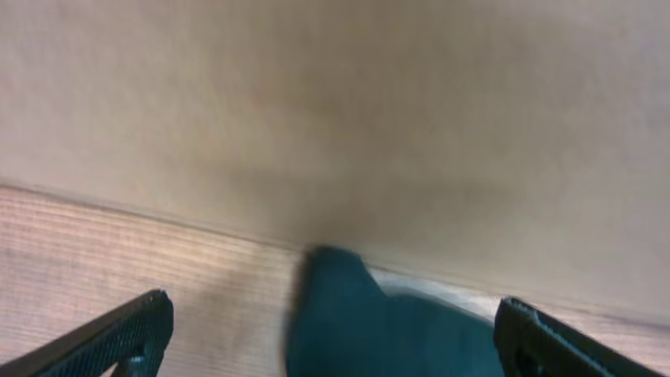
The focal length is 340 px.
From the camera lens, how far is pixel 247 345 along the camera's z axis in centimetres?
24.7

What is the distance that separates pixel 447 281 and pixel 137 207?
10.30 inches

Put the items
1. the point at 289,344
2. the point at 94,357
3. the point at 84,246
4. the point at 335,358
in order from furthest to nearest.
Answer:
the point at 84,246 → the point at 289,344 → the point at 335,358 → the point at 94,357

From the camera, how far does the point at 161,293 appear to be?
0.297ft

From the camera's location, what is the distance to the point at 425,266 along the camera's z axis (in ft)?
0.874

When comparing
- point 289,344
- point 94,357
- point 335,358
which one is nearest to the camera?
point 94,357

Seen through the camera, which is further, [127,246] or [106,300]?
[127,246]

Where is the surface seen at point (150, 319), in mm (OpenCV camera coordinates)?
(-47, 33, 85)

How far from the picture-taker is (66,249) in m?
0.268

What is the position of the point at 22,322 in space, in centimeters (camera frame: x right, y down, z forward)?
(-22.5, 9.5, 24.1)

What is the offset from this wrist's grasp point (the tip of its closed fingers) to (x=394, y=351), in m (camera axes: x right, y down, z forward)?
(0.041, 0.078, 0.139)

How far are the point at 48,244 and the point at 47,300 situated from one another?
0.045 m

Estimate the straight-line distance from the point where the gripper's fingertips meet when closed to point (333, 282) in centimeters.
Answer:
16.4

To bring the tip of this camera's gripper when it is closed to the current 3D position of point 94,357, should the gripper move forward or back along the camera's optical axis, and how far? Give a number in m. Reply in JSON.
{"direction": "back", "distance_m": 0.029}

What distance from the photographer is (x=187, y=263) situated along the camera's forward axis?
27.1 centimetres

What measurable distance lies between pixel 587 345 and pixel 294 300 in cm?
22.3

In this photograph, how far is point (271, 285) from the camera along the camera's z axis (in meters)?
0.269

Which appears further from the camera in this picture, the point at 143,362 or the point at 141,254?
the point at 141,254

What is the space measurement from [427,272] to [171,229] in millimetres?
214

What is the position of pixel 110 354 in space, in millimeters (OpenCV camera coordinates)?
(-47, 35, 71)

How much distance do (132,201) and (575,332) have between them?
297 mm

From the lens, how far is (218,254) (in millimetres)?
277

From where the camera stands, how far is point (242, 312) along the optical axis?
25.8 centimetres

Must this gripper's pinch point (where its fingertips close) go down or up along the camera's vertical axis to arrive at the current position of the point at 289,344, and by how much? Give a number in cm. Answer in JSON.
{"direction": "down", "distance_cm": 8.0}

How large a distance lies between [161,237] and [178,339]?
8.3 cm

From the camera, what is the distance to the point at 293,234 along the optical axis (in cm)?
27.2

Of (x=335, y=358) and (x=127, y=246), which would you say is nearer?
(x=335, y=358)
